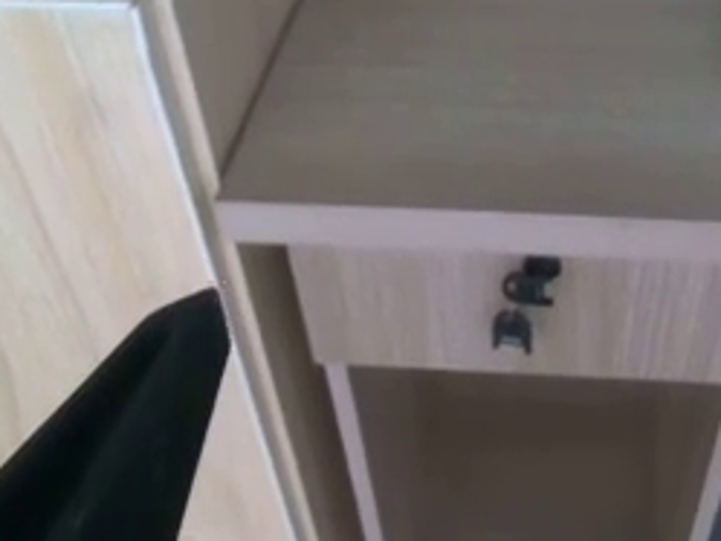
The surface at (x=540, y=481) and the surface at (x=247, y=458) differ in depth, and the closer of them is the surface at (x=247, y=458).
The camera is separated from the surface at (x=511, y=169) by 504 mm.
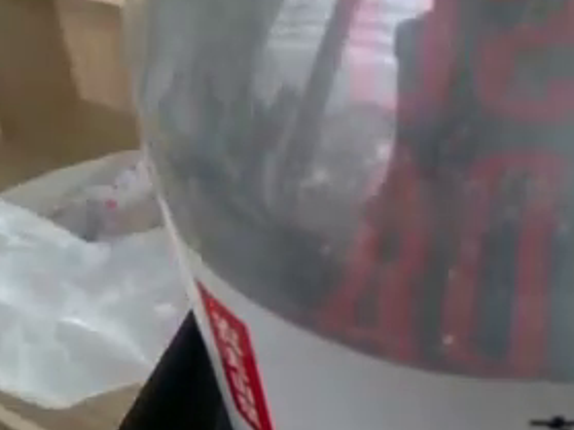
The surface at (x=36, y=398) and the surface at (x=134, y=208) differ in depth, and the closer of them is the surface at (x=36, y=398).
The camera is separated from the surface at (x=44, y=52) by 1002 mm.
